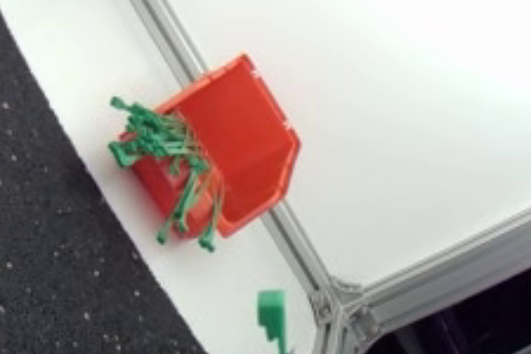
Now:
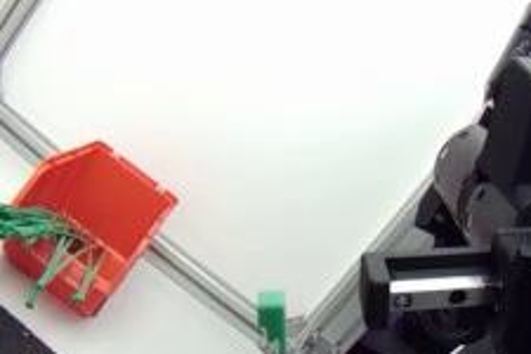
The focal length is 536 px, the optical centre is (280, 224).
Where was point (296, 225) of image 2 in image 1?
[390, 203]
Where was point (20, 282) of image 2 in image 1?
[131, 186]
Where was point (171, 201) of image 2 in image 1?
[293, 141]
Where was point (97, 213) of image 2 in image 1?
[215, 125]
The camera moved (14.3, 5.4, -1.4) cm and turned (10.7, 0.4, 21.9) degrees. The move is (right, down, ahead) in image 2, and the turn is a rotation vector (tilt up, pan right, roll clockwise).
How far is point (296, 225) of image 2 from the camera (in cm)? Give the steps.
In image 1: (390, 203)
Lens distortion: small
Without the rotation = (390, 203) rotated by (-10.7, -0.4, -21.9) degrees = (390, 262)
Shift in x = 390 - 296 = 94 px
Pixels from centre = 390 - 280 = 110 px
Depth = (focal length * move right - pixels from centre * move ahead) / shift = (536 * 14.3 - 110 * (-1.4)) / 94 = (7664.8 - (-154)) / 94 = 7818.8 / 94 = 83.2 cm
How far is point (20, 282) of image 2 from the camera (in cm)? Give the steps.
In image 1: (131, 186)
Lens distortion: too large to triangulate
Depth by eye: about 52.8 cm
